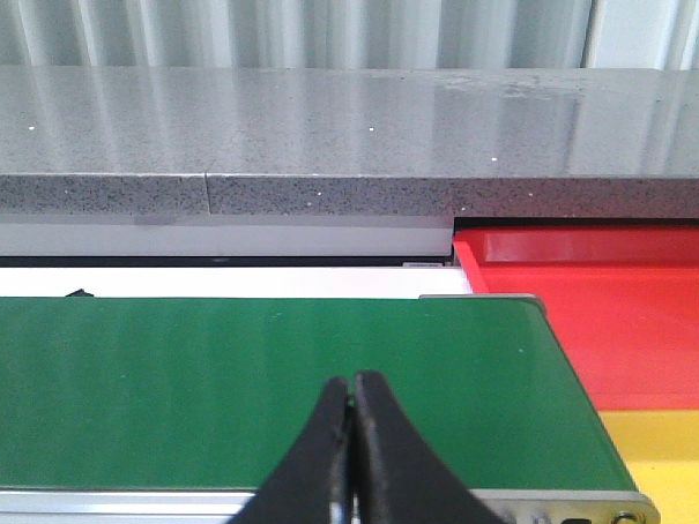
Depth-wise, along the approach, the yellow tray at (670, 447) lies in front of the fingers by 177 mm.
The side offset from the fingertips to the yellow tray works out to 182 mm to the right.
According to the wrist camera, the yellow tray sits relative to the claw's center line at 145 mm down.
